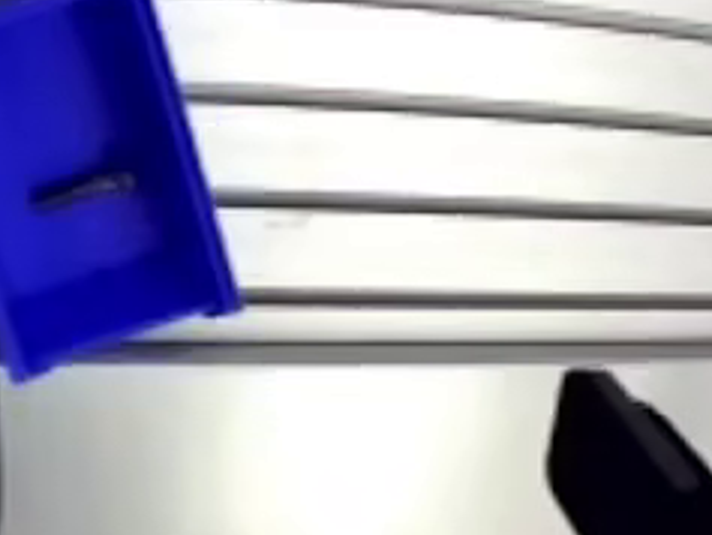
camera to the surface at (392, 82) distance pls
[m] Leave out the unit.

0.540

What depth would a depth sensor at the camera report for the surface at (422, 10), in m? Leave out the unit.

0.531

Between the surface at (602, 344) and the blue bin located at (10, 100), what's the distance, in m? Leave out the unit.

0.344

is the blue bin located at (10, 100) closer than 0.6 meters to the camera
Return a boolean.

true

